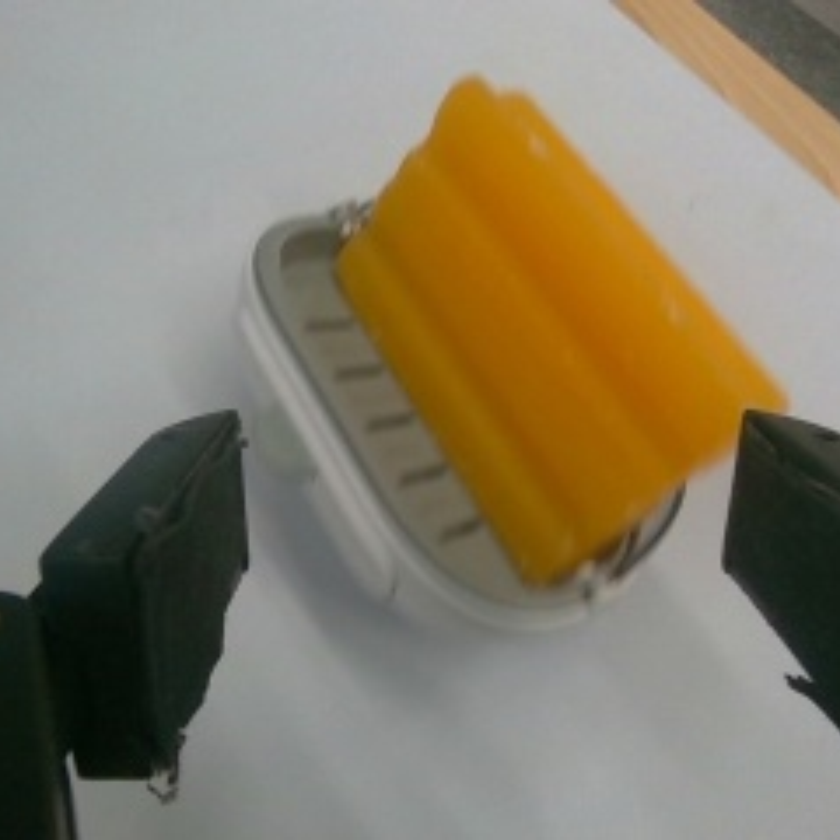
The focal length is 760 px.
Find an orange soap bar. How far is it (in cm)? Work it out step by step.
Pixel: (579, 376)
Edges: (401, 170), (662, 498)
Apparent span = √((662 − 401)² + (498 − 170)²) = 419 px
Actual span ≈ 10.2 cm
Distance from the camera = focal length × actual span / apparent span = 760 × 10.2 / 419 = 18.5 cm
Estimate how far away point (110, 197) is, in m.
0.270
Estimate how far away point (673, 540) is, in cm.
23.2
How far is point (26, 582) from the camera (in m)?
0.211
